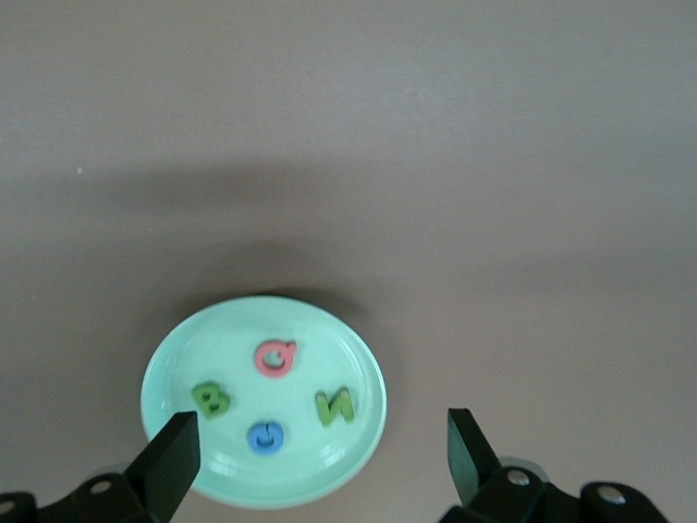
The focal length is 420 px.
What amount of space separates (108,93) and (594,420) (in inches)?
19.66

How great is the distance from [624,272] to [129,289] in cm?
41.5

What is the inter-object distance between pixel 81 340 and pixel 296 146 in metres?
0.237

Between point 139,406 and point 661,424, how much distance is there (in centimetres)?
49.1

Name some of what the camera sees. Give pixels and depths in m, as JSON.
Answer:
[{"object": "plate", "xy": [349, 365], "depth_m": 0.359}]

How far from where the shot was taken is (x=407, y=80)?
0.307 metres

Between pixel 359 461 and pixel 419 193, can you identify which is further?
pixel 359 461

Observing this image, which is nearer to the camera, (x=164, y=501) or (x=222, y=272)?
(x=164, y=501)

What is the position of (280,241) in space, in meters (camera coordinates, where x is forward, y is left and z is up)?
(0.332, 0.055, 0.017)

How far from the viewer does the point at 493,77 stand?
1.019 ft

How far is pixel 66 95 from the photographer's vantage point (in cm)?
29.3

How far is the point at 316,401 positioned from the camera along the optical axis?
0.365 m

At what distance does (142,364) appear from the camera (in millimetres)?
352

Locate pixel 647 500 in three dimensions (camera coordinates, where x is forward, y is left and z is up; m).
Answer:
(0.094, -0.067, -0.054)

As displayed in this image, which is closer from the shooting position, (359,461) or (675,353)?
(359,461)

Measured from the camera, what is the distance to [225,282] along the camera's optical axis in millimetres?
338

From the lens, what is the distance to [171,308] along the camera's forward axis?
34.1 centimetres

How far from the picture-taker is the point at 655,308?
14.71 inches
